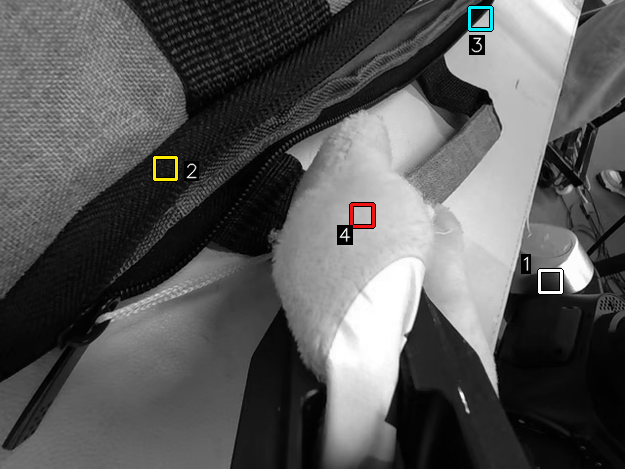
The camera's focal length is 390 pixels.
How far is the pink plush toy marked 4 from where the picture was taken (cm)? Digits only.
6.2
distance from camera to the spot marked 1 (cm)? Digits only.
36.1
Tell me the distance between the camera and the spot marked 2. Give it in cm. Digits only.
7.8
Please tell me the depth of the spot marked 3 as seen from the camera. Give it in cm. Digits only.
22.6
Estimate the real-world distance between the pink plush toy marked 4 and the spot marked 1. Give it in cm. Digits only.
37.2
